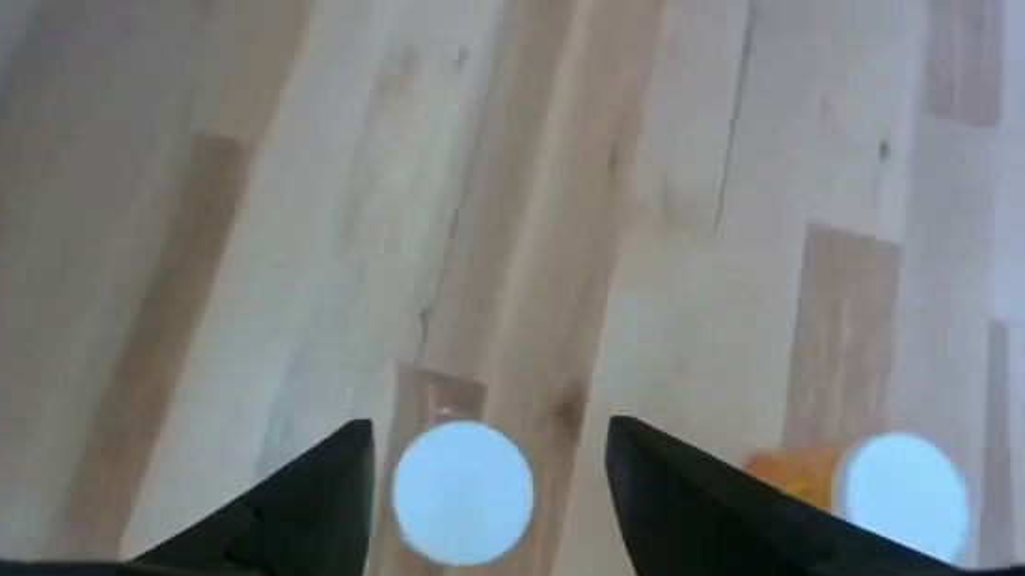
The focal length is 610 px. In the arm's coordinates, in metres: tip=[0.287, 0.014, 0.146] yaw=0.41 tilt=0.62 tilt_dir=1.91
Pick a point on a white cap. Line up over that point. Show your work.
White cap: pixel (463, 476)
Spot straight below the gripper: (456, 473)
Gap right in the image ≈ 0.002 m
Gap up in the image ≈ -0.001 m
Image right, in the arm's axes = (cos(yaw), sin(yaw)) = (cos(0.41), sin(0.41)) = (0.917, 0.399)
Image up, in the arm's axes = (-sin(yaw), cos(yaw)) = (-0.399, 0.917)
Move = gap right × image right + gap up × image up = 0.002 × (0.917, 0.399) + (-0.001) × (-0.399, 0.917) = (0.002, 0.000) m
Target = tip + move = (0.287, 0.014) + (0.002, 0.000) = (0.289, 0.014) m
Distance to move = √(0.002² + 0.000²) = 0.002 m
Lined up already (within 0.02 m)? 0.002 < 0.02, so yes
